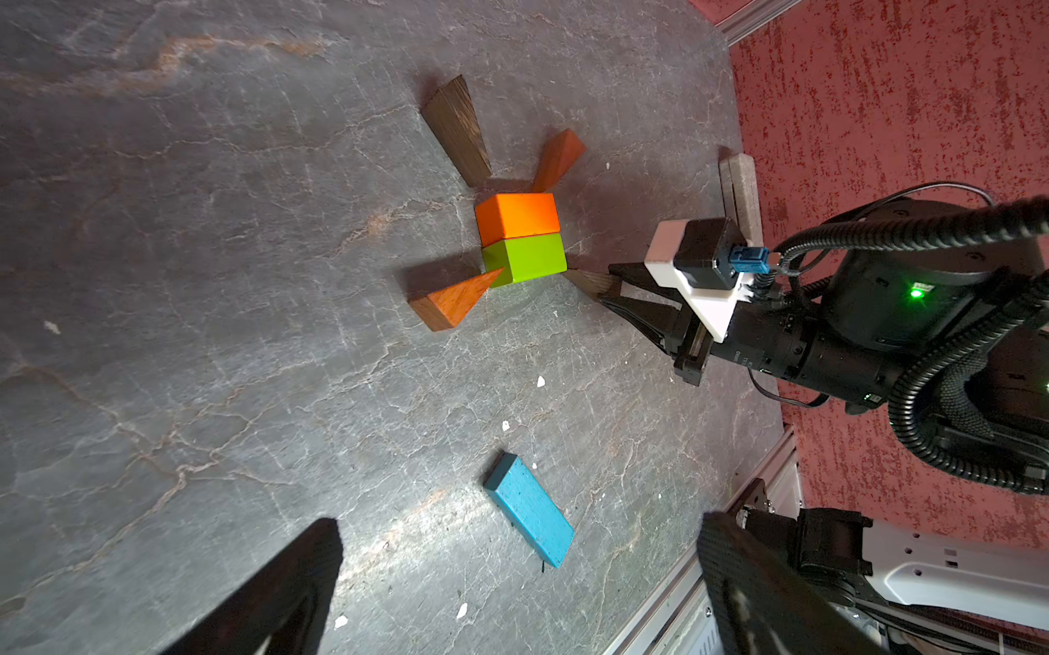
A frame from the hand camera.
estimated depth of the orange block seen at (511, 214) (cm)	26.7
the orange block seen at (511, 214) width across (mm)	30
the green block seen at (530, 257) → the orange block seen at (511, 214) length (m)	0.032
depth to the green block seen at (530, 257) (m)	0.276
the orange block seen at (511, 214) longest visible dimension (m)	0.064
